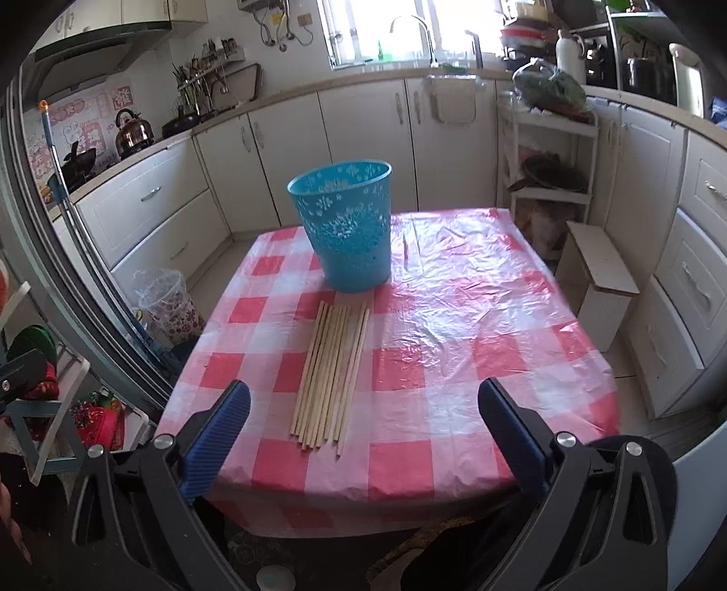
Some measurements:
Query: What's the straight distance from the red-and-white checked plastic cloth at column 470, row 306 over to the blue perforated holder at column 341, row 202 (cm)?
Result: Measured point to point, the red-and-white checked plastic cloth at column 470, row 306 and the blue perforated holder at column 341, row 202 are 20.0 cm apart.
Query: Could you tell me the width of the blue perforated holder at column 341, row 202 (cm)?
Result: For the blue perforated holder at column 341, row 202, the width is 10.9 cm.
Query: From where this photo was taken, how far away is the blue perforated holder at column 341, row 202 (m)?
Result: Along the camera's viewing axis, the blue perforated holder at column 341, row 202 is 0.288 m out.
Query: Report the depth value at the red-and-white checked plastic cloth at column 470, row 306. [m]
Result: The distance between the lens and the red-and-white checked plastic cloth at column 470, row 306 is 0.334 m.
